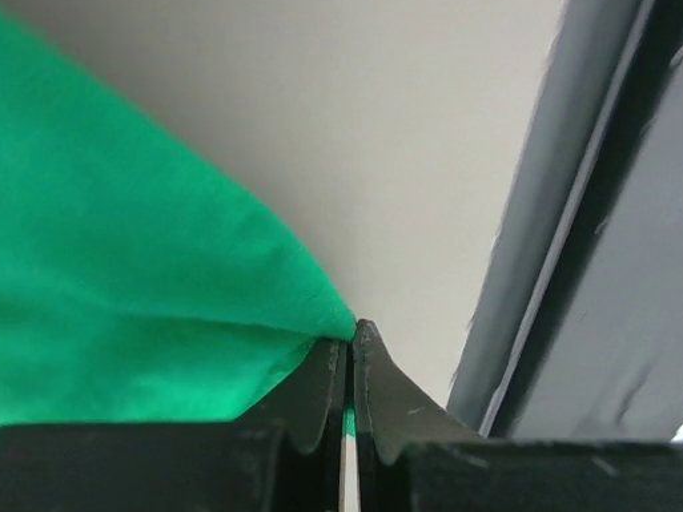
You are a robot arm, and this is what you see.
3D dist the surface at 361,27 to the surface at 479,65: 33 mm
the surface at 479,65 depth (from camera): 130 mm
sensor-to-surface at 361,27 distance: 117 mm
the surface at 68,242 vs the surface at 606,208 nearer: the surface at 68,242
